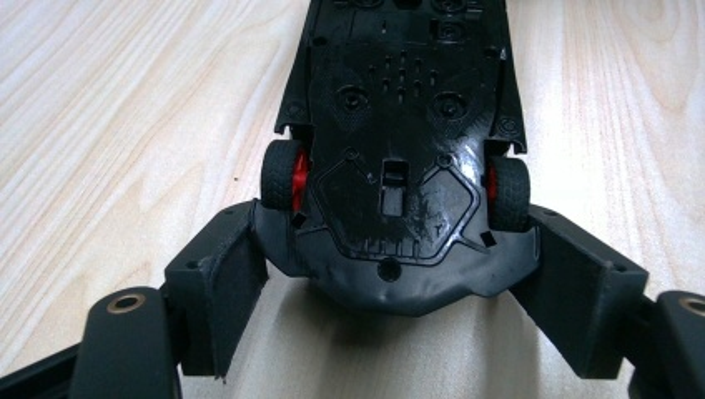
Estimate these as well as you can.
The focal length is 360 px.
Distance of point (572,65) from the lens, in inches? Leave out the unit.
5.6
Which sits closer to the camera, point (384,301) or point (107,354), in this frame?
point (107,354)
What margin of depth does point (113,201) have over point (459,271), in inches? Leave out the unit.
2.6
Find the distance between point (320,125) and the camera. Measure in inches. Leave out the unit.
3.4
